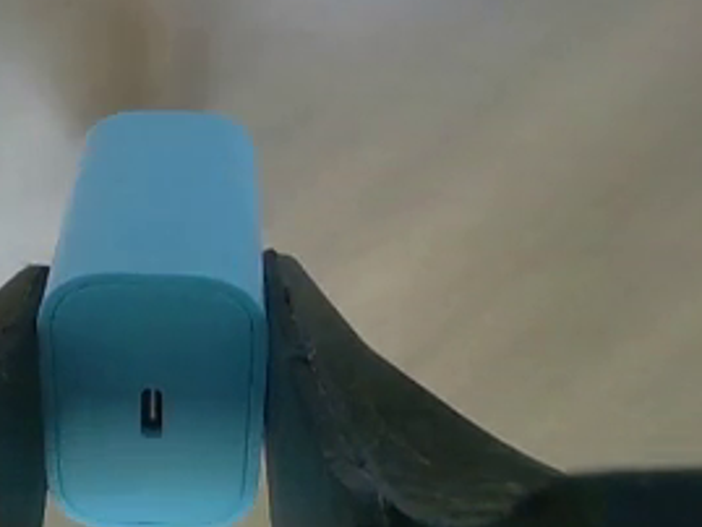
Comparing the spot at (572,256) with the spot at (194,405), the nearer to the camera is the spot at (194,405).
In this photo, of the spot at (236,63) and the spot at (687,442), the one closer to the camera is the spot at (236,63).
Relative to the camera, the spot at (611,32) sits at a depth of 8.5 inches.
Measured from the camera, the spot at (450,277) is 9.3 inches away.
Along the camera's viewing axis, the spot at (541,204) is 9.2 inches out.
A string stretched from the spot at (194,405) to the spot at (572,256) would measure 5.5 inches.
